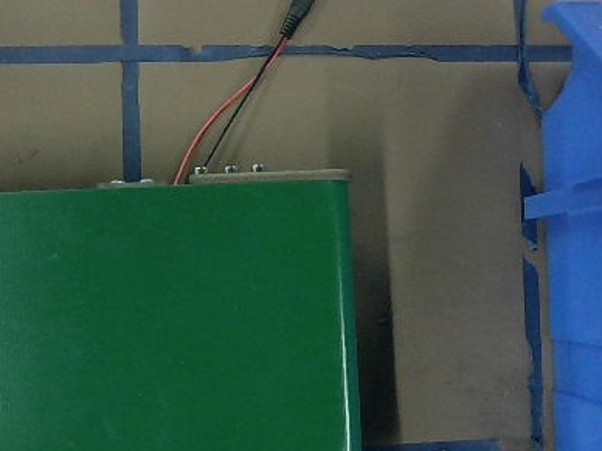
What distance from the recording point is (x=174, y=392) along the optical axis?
13.49 inches

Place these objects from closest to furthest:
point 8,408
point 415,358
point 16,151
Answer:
point 8,408, point 16,151, point 415,358

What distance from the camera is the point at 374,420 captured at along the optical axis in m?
0.428

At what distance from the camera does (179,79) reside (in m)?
0.425

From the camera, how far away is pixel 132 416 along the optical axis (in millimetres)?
338

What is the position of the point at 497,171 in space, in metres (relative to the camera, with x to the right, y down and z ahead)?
(0.119, -0.033, 0.454)

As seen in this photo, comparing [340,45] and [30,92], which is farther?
[340,45]

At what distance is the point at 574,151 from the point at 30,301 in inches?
11.77

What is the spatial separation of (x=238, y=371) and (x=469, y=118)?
217mm

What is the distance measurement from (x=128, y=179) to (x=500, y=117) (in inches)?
8.99

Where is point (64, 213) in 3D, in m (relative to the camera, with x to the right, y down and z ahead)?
(-0.113, -0.006, 0.340)

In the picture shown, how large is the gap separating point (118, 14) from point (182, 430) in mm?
240

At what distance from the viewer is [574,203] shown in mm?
400

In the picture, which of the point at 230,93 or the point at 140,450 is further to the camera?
the point at 230,93

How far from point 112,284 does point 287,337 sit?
0.294 ft

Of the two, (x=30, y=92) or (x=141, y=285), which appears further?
(x=30, y=92)

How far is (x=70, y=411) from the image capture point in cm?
33.4

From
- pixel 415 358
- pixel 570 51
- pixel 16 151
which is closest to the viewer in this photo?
pixel 16 151

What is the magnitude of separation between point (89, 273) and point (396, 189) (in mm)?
193

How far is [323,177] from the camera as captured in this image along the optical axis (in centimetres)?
36.0

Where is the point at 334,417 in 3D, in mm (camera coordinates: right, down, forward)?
(17, 95, 353)

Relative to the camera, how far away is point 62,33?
0.415 meters

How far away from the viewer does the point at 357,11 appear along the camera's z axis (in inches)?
17.58
